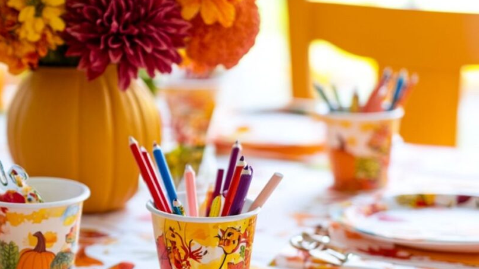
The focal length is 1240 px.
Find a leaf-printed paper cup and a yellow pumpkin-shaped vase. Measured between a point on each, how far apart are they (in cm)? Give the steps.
Leaf-printed paper cup: at (37, 238), depth ≈ 93.5 cm
Yellow pumpkin-shaped vase: at (83, 131), depth ≈ 112.5 cm
Offset in the image plane ≈ 10.0 cm
Depth offset = 112.5 - 93.5 = 19.0 cm
Straight-line distance = √(offset in the image plane² + depth offset²) = √(10.0² + 19.0²) = 21.5 cm
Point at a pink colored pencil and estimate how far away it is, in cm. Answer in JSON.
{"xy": [191, 191], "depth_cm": 94.2}
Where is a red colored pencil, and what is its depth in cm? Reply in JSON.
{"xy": [146, 175], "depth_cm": 93.1}
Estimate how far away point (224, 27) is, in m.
1.101
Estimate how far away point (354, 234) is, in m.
1.101
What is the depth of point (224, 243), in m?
0.901
